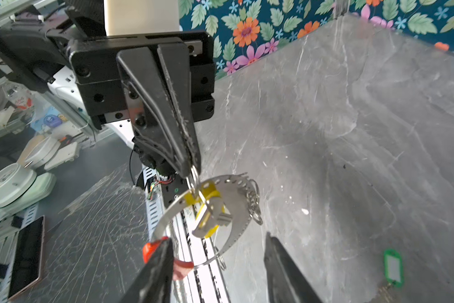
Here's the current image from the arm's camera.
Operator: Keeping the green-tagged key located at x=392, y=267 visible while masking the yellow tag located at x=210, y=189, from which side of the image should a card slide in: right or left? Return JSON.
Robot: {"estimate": "left"}
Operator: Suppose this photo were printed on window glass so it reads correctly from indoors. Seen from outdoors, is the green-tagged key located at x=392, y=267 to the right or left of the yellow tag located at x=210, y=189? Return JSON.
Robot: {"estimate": "left"}
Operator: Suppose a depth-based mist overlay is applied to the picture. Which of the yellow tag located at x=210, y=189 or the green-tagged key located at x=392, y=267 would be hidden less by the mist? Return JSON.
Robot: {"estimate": "the yellow tag"}
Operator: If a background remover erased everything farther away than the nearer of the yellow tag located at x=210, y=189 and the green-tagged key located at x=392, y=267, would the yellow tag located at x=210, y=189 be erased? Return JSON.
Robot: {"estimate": "no"}
